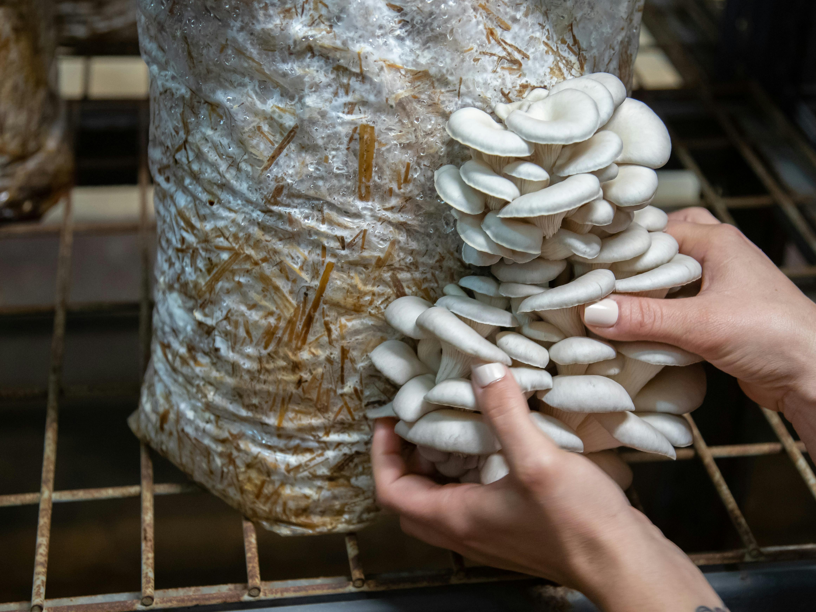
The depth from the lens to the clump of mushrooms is 66.3 cm.
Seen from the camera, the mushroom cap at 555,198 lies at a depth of 61.3 cm.
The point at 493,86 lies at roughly 68.3 cm from the camera.
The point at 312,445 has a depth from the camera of 76.0 cm.
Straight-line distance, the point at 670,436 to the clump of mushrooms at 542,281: 10.9 cm.
